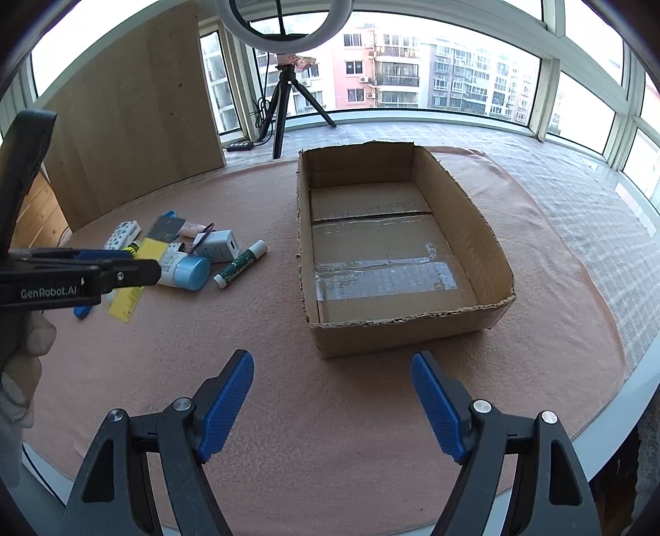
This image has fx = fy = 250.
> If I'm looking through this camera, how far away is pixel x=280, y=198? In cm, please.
About 34.8 centimeters.
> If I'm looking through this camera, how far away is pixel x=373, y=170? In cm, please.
About 33.2 centimeters.
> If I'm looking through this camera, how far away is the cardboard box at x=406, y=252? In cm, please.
About 26.5 centimeters.
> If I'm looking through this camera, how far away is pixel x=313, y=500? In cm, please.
About 14.1 centimeters.
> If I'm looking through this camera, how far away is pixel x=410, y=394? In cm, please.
About 18.5 centimeters.
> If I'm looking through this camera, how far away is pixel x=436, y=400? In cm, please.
About 7.9 centimeters.
